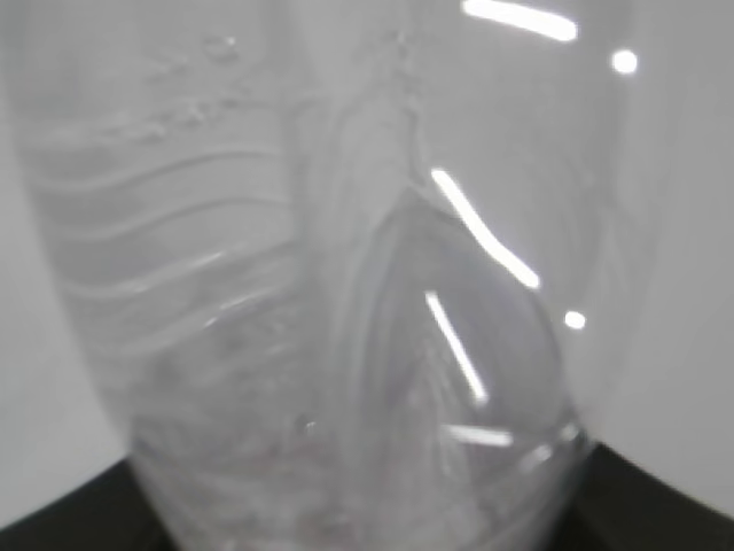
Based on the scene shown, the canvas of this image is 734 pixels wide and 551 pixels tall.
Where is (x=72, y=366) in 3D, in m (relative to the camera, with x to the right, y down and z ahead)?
(-0.175, 0.066, 0.335)

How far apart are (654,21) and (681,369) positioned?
0.219 m

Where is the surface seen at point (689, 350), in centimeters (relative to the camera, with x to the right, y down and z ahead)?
(17.1, 5.1, 30.3)

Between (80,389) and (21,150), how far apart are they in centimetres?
14.3

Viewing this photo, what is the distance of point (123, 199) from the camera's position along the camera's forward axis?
0.976 feet

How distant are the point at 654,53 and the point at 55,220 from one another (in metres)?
0.363

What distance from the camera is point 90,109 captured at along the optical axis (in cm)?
30.7

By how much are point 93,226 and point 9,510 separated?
0.150 m

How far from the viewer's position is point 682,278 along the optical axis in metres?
0.314

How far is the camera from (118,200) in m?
0.297

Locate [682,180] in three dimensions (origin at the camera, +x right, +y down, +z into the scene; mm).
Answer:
(181, -43, 328)

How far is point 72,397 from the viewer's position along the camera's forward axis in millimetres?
334

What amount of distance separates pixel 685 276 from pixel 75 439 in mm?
362

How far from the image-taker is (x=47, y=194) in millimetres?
292

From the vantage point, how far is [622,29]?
36.6 cm

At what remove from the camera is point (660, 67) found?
1.155 ft

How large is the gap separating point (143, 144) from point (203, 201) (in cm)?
4.8

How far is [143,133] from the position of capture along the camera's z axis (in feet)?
1.011
